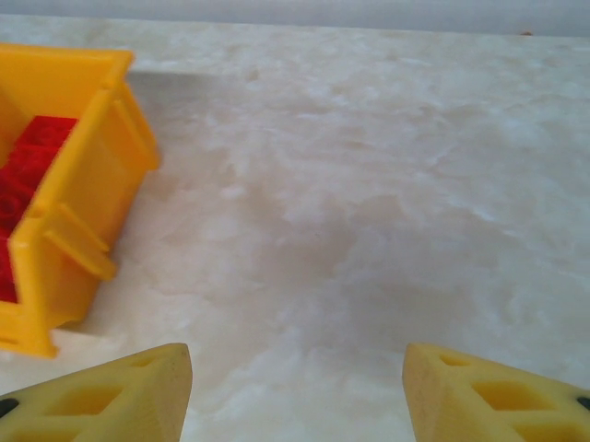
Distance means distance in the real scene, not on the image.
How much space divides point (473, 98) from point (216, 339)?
0.923 feet

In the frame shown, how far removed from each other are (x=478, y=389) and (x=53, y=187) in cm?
19.1

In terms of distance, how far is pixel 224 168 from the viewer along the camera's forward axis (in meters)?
0.28

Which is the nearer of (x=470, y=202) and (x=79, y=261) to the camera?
(x=79, y=261)

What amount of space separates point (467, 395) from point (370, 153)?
9.17 inches

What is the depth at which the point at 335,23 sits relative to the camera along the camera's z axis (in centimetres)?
37.7

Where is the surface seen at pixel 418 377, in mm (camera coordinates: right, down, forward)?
(29, 36, 84)

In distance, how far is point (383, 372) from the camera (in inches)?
7.82

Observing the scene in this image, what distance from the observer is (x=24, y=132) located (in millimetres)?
265

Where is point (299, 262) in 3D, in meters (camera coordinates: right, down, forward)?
(0.003, 0.024, 0.234)

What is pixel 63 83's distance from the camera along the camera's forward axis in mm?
244

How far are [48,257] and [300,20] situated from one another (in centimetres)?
33.2

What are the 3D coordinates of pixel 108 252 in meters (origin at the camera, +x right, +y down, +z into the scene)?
(-0.124, 0.019, 0.240)

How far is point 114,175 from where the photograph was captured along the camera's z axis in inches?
9.02

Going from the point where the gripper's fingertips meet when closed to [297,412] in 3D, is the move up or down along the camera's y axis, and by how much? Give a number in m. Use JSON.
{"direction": "down", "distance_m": 0.063}

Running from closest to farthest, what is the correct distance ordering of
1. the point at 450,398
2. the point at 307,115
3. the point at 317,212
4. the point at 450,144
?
1. the point at 450,398
2. the point at 317,212
3. the point at 450,144
4. the point at 307,115

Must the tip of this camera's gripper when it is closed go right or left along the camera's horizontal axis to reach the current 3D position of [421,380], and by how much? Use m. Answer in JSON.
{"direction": "right", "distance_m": 0.028}

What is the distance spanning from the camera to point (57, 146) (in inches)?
10.24

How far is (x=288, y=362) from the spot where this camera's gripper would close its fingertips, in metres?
0.12

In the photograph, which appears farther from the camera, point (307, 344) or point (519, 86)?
point (519, 86)

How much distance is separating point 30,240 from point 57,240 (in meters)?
0.01

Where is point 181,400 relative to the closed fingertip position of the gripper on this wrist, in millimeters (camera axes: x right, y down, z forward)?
(-28, 7, -6)

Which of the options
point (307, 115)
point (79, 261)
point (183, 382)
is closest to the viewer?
point (183, 382)

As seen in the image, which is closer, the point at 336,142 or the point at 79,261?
the point at 79,261

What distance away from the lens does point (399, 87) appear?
0.32 meters

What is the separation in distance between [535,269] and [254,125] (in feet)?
0.74

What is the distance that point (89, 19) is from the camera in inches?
15.39
